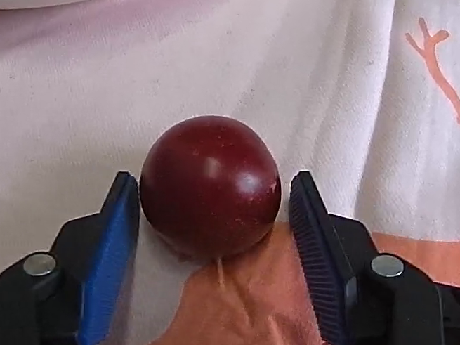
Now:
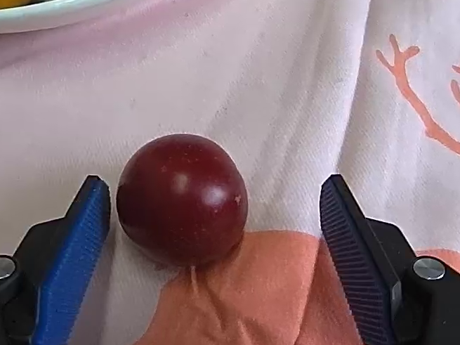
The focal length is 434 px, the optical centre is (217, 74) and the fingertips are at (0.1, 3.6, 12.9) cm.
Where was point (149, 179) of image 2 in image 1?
[177, 164]
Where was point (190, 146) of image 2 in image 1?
[223, 129]
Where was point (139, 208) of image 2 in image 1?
[165, 195]
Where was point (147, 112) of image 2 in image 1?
[170, 92]
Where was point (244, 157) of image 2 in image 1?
[273, 141]
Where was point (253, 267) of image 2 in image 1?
[283, 259]
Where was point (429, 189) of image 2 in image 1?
out of view
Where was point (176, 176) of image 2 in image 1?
[207, 161]
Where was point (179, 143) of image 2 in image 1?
[211, 126]
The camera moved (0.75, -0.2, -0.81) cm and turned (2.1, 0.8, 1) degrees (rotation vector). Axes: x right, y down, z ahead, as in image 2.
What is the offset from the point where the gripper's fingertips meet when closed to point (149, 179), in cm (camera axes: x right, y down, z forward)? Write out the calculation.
Match in image 1: (177, 164)
Lens distortion: too large to triangulate
Depth by eye ≈ 11.1 cm
Right of the camera = (x - centre x) * depth / focal length = (149 - 217) * 11.1 / 434 = -1.7 cm
Down from the camera = (y - centre y) * depth / focal length = (179 - 74) * 11.1 / 434 = 2.7 cm
Offset = (right, down, depth) - fingertips = (-1.7, 2.7, 11.1) - (0.1, 3.6, 12.9) = (-1.8, -0.9, -1.8) cm
Between the fingers? maybe
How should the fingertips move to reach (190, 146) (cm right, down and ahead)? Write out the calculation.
Match in image 1: (223, 129)
Lens distortion: small
Corrected for the turn = (223, 129) rotated by (-2.1, -0.8, -1) degrees = (218, 145)
Parallax in x = 218 - 190 = 28 px
Pixels from centre = 218 - 217 = 1 px
Depth = (focal length * move right - pixels from centre * move ahead) / parallax = (434 * 0.75 - 1 * (-0.81)) / 28 = (325.5 - (-0.81)) / 28 = 326.31 / 28 = 11.7 cm
Right of the camera = (x - centre x) * depth / focal length = (190 - 217) * 11.7 / 434 = -0.7 cm
Down from the camera = (y - centre y) * depth / focal length = (146 - 74) * 11.7 / 434 = 1.9 cm
Offset = (right, down, depth) - fingertips = (-0.7, 1.9, 11.7) - (0.1, 3.6, 12.9) = (-0.8, -1.7, -1.2) cm
Between the fingers? no
